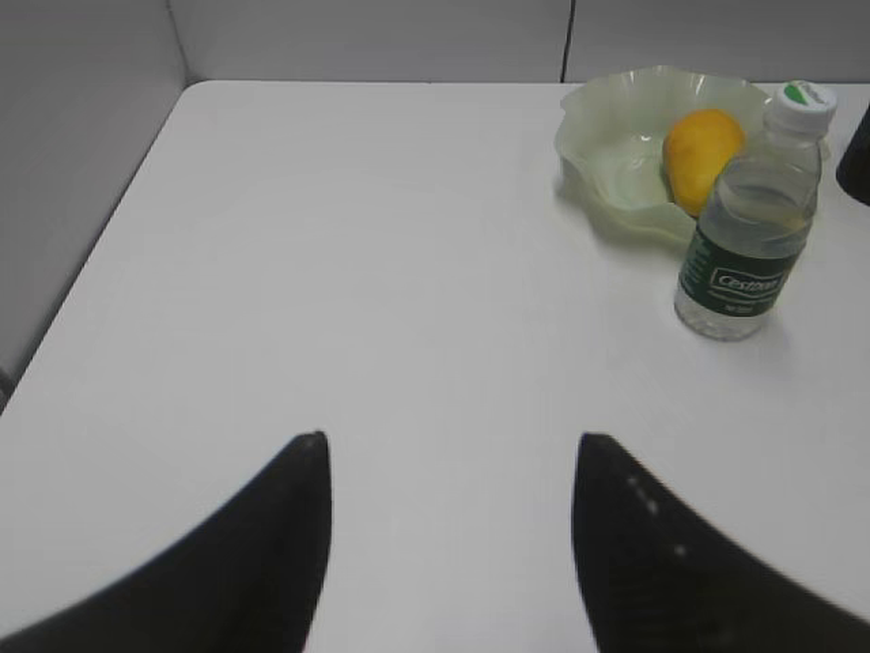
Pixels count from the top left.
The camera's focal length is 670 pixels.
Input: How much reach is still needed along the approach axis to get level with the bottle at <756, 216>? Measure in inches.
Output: 11 inches
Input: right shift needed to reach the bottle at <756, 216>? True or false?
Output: true
